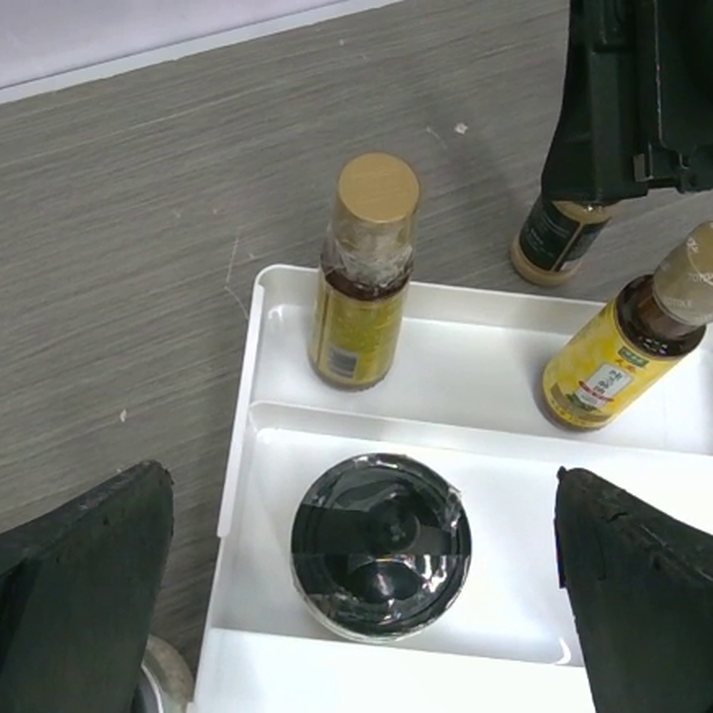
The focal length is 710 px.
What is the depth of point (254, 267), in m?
0.393
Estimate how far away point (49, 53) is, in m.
0.424
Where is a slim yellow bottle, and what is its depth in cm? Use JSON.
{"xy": [646, 331], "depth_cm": 27.5}
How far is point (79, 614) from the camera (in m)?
0.103
